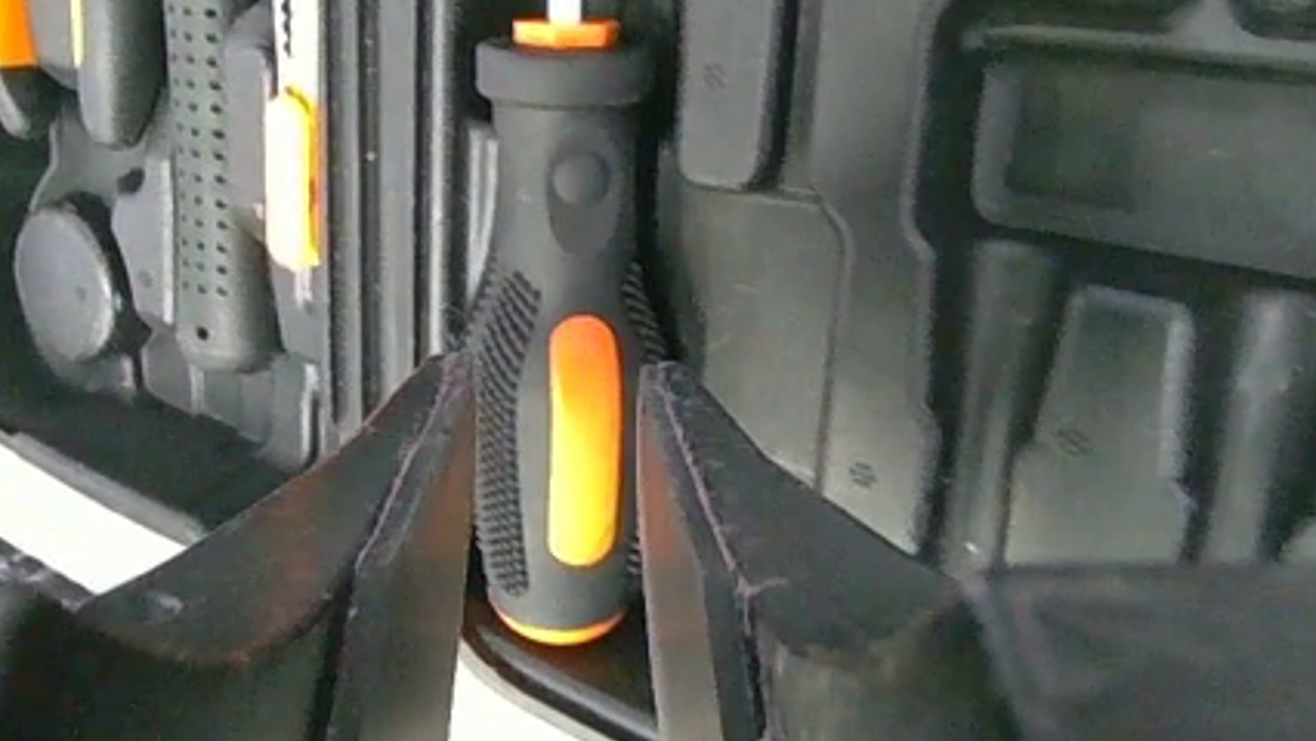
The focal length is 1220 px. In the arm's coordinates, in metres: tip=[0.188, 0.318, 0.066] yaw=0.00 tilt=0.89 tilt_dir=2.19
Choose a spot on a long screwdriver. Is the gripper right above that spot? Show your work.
Long screwdriver: at (563, 334)
Where the gripper would land: (686, 331)
Gap right in the picture: about -0.013 m
Gap up in the picture: about 0.001 m
Picture right, in the arm's axes = (cos(yaw), sin(yaw)) = (cos(0.00), sin(0.00)) = (1.000, 0.000)
Picture up, in the arm's axes = (-sin(yaw), cos(yaw)) = (0.000, 1.000)
Move = gap right * picture right + gap up * picture up = -0.013 * (1.000, 0.000) + 0.001 * (0.000, 1.000) = (-0.013, 0.001) m
Target = tip + move = (0.188, 0.318) + (-0.013, 0.001) = (0.175, 0.319) m
Distance to move = sqrt((-0.013)^2 + 0.001^2) = 0.013 m
Lined up (within 0.02 m)? 0.013 < 0.02, so yes
